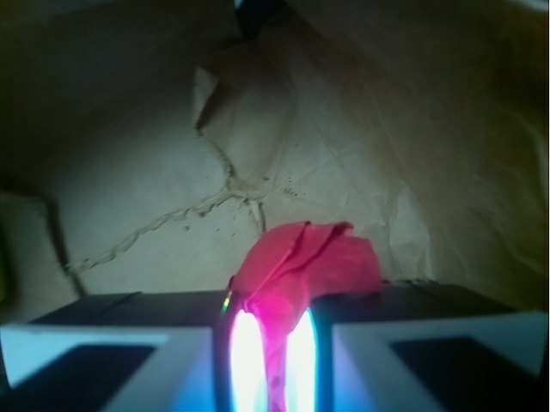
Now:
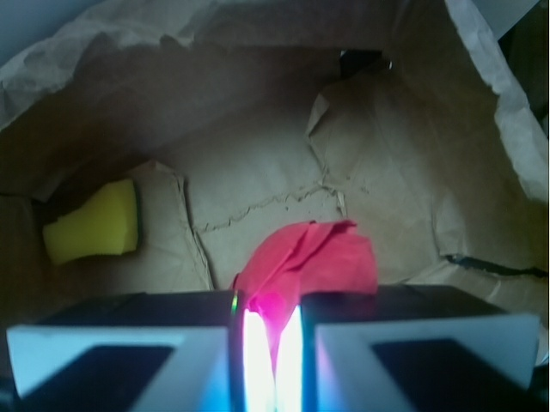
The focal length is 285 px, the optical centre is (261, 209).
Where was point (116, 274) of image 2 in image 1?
out of view
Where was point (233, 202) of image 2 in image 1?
[115, 228]
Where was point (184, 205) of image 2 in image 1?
[54, 239]
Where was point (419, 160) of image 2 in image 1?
[361, 144]
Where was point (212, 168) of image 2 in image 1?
[86, 185]
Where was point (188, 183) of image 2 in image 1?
[57, 208]
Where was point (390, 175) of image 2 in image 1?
[324, 168]
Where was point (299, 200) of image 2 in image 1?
[203, 215]
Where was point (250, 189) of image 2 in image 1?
[136, 208]
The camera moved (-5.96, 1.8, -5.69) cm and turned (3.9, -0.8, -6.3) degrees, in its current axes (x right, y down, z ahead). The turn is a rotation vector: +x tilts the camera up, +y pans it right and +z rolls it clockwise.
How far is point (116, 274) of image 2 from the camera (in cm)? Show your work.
Same point in image 1: out of view, so can't triangulate
Depth ≈ 20.4 cm
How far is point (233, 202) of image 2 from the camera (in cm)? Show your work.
Same point in image 1: (115, 228)
Lens distortion: small
Without the rotation = (115, 228) rotated by (-3.9, 0.8, 6.3) degrees = (117, 231)
Shift in x = 117 − 233 = -116 px
Pixels from centre = 117 − 261 = -144 px
Depth = (focal length × move right − pixels from centre × move ahead) / shift = (285 × (-5.96) − (-144) × (-5.69)) / (-116) = (-1698.6 − 819.36) / (-116) = -2517.96 / (-116) = 21.7 cm
